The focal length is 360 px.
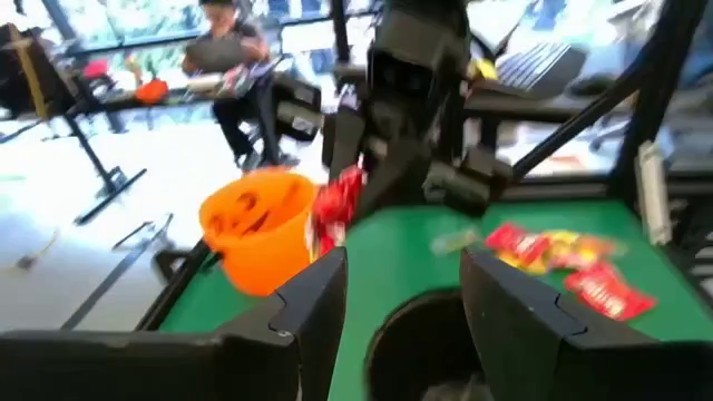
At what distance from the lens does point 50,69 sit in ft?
5.60

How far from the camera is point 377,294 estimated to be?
1.677 feet

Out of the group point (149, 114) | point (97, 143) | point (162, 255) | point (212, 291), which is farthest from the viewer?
point (149, 114)

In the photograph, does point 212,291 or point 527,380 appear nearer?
point 527,380

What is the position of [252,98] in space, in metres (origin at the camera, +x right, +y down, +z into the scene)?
(-0.622, -0.611, 2.085)

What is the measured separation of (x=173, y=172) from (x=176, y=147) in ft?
1.58

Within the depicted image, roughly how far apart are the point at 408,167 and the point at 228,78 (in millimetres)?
1895

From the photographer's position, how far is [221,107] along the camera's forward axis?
2.47m

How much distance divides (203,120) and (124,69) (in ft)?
3.41

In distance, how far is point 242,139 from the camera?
2597mm

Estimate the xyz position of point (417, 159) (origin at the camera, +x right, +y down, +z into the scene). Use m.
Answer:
(0.038, -0.029, 0.239)

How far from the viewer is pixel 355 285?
1.739 ft

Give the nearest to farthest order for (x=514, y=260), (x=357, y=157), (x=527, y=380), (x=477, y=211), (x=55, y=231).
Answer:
(x=527, y=380)
(x=357, y=157)
(x=477, y=211)
(x=514, y=260)
(x=55, y=231)

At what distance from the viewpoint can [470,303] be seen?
94mm

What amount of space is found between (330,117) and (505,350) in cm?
20.7

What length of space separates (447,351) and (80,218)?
2.82 m

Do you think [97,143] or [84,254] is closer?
[84,254]

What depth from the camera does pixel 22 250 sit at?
2181 mm

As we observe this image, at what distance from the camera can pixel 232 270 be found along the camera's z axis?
492mm

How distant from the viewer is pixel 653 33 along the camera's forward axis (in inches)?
18.79

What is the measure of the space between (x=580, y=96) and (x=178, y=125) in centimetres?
354.3

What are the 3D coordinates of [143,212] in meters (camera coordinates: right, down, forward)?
(-1.436, 0.054, 2.376)

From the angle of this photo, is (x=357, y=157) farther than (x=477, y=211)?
No
